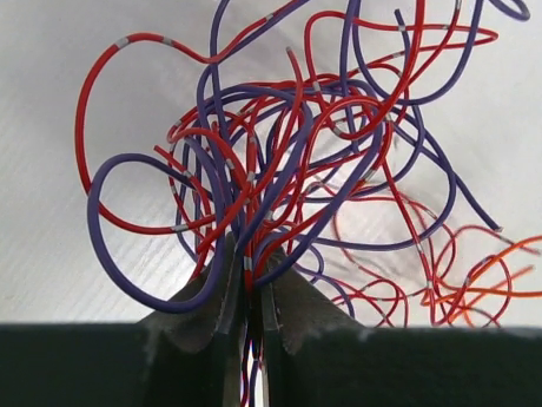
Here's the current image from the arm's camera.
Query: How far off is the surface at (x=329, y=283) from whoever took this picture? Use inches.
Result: roughly 8 in
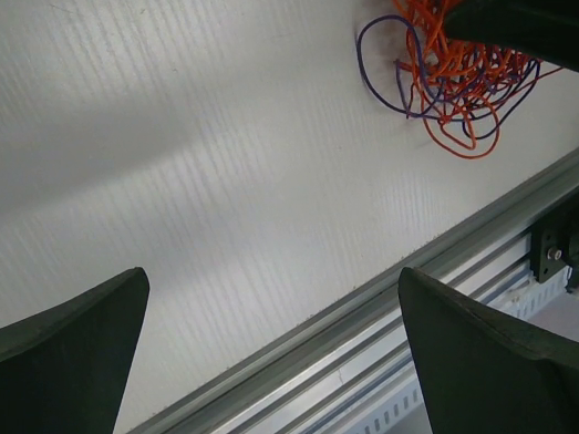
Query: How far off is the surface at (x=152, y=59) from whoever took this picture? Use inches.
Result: roughly 7 in
